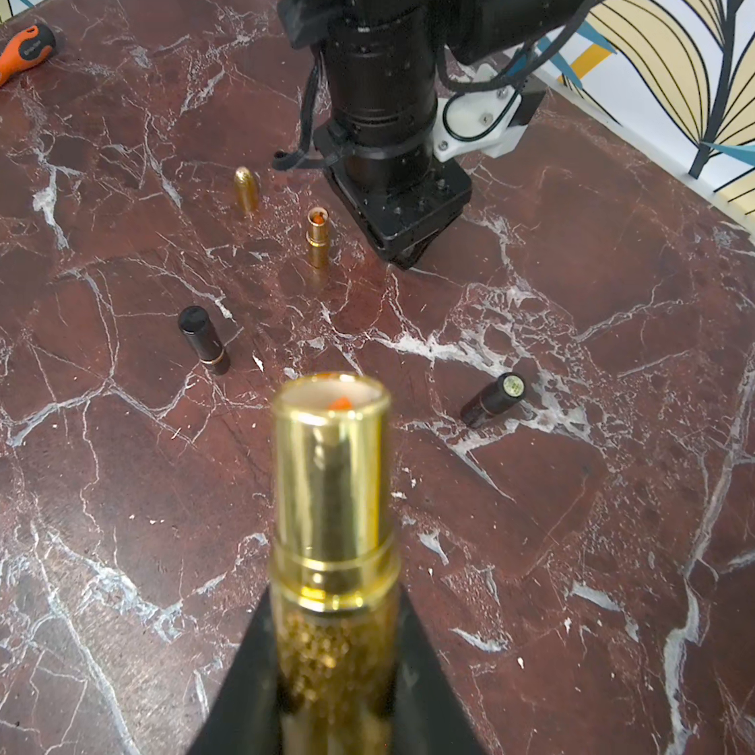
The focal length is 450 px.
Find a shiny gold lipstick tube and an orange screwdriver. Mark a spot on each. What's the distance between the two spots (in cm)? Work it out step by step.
Shiny gold lipstick tube: at (335, 562), depth ≈ 6.1 cm
Orange screwdriver: at (29, 49), depth ≈ 45.5 cm
Offset in the image plane ≈ 42.9 cm
Depth offset = 45.5 - 6.1 = 39.4 cm
Straight-line distance = √(offset in the image plane² + depth offset²) = √(42.9² + 39.4²) = 58.2 cm
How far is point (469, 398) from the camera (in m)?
0.360
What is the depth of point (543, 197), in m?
0.428
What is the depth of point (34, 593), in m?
0.307
